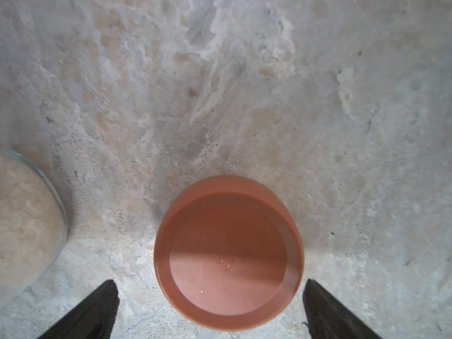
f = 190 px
> to point at the jar how must the gripper move in left right and up down
Report lengths in mm. No need to be exact. Reply in plain English.
98mm to the left and 32mm up.
> How far sideways must you move the gripper to be aligned with the rust-red lid? Report lengths in mm. No need to be exact. Reply in plain English.
Maybe 10mm to the right.
> How far vertically does the rust-red lid sit from the gripper's forward line, in the gripper's own frame? Report lengths in mm. No need to be exact. Reply in plain English.
Jog 20mm up.
> How far must the end effector move forward until its tips are level with the jar? Report lengths in mm. No need to be exact. Reply in plain English.
Something like 11mm.
